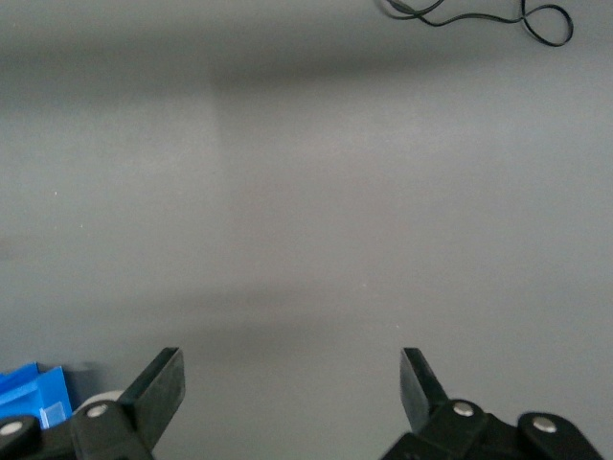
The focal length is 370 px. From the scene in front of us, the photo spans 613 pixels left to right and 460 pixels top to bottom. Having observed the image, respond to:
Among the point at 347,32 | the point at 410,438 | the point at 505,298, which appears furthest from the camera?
the point at 505,298

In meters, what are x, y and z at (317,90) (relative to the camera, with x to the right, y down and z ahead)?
(0.013, -0.210, 0.551)

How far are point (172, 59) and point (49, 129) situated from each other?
223 mm

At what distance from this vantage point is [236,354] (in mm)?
605

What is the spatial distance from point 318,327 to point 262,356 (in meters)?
0.104

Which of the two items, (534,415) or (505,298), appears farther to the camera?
(505,298)

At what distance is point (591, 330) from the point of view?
581 mm

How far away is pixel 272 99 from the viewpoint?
55.4 cm

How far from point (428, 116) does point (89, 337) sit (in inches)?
25.53

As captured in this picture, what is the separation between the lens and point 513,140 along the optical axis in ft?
1.810

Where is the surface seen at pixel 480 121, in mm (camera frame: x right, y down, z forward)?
(256, -165, 550)

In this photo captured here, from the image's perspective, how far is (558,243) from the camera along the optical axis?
22.31 inches

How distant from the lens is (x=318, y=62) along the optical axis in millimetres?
546

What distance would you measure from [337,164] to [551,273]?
0.374 m

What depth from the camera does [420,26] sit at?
537 millimetres

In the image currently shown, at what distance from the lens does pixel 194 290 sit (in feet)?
1.948

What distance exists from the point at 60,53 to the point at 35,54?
38mm

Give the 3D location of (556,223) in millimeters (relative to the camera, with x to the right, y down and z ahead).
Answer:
(379, -12, 563)

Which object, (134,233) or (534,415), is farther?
(134,233)

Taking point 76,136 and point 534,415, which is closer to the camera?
point 534,415

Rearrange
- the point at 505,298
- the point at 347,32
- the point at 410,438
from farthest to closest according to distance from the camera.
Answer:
the point at 505,298 → the point at 347,32 → the point at 410,438

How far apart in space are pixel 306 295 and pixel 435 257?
209 millimetres

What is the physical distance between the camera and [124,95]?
559 mm
